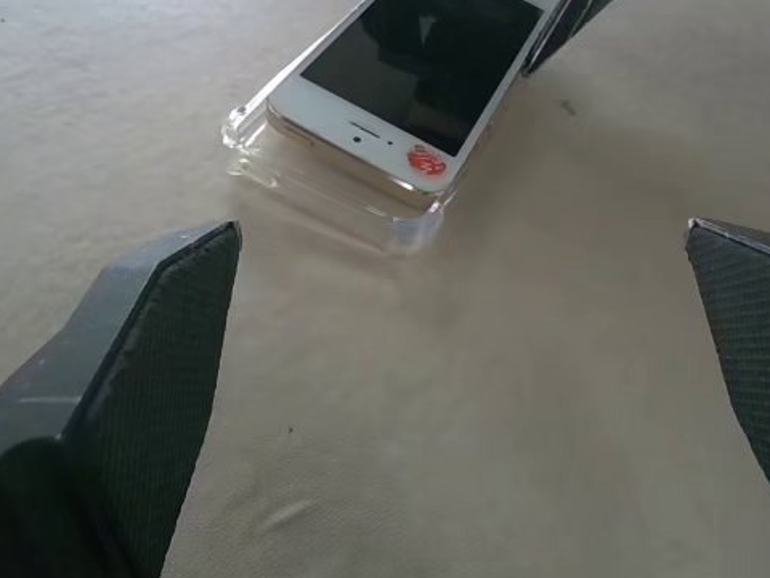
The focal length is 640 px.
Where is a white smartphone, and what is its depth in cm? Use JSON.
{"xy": [361, 90], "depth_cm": 18.1}
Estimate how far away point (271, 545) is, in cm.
10.4
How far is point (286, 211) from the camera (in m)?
0.160
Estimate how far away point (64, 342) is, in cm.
6.4
